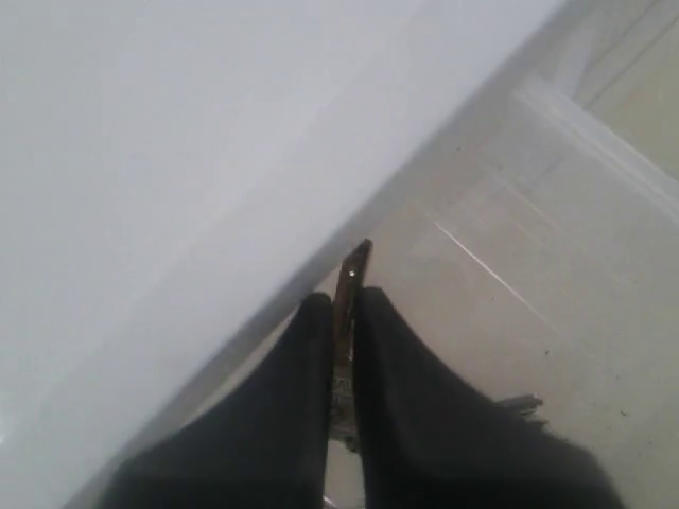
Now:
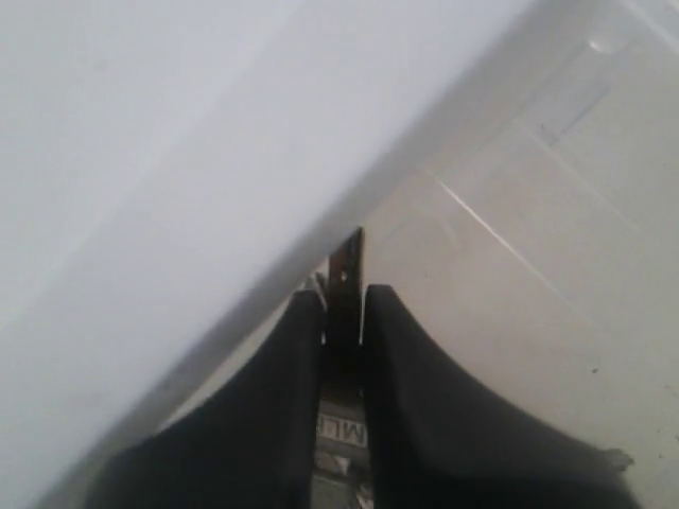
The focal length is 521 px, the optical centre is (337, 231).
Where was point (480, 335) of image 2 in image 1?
[483, 362]
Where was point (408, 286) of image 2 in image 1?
[419, 317]
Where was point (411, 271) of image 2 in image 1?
[421, 303]
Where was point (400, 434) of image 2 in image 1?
on the gripper
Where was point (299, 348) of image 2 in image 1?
[313, 349]
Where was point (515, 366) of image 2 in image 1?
[515, 390]
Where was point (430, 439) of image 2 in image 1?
on the gripper
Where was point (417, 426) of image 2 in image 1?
on the gripper
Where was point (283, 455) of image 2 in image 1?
on the gripper
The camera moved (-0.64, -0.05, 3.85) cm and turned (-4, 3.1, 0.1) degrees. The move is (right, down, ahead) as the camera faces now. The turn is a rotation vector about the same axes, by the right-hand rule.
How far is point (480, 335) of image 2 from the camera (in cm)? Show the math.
Match in image 1: (483, 362)
Lens distortion: small
Without the rotation = (483, 362) rotated by (4, -3.1, -0.1) degrees = (451, 322)
Parallax in x = 451 - 480 = -29 px
Pixels from centre = 451 - 337 = 114 px
Depth = (focal length * move right - pixels from centre * move ahead) / parallax = (521 * (-0.64) - 114 * 3.85) / (-29) = (-333.44 - 438.9) / (-29) = -772.34 / (-29) = 26.6 cm
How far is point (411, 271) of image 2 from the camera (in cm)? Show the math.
Match in image 1: (421, 303)
Lens distortion: small
Without the rotation = (421, 303) rotated by (4, -3.1, -0.1) degrees = (392, 266)
Parallax in x = 392 - 411 = -19 px
Pixels from centre = 392 - 337 = 55 px
Depth = (focal length * move right - pixels from centre * move ahead) / parallax = (521 * (-0.64) - 55 * 3.85) / (-19) = (-333.44 - 211.75) / (-19) = -545.19 / (-19) = 28.7 cm
